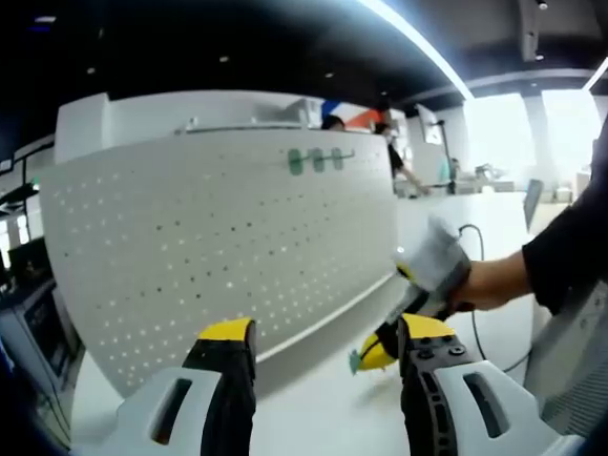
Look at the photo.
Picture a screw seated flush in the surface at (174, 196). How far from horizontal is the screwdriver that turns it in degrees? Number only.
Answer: 0
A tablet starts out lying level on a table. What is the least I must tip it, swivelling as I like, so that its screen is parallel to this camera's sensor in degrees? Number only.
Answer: 79
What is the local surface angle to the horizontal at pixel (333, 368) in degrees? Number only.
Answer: 0
